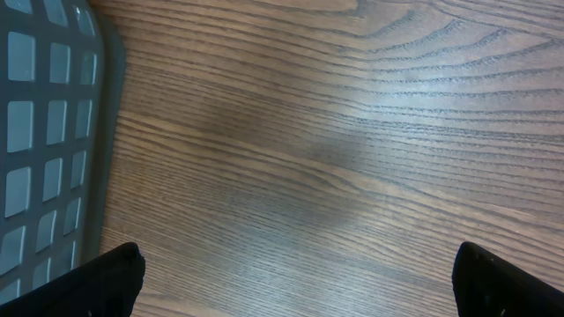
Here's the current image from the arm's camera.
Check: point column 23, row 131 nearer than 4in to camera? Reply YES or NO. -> NO
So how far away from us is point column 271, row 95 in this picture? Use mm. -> Close to 222mm.
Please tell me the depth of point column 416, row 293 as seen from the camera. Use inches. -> Point column 416, row 293 sits about 9.3in away.
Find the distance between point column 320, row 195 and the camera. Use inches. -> 9.1in, roughly.
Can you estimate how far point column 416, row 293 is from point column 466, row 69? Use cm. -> Close to 18.0cm.
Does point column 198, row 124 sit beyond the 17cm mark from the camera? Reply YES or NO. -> YES
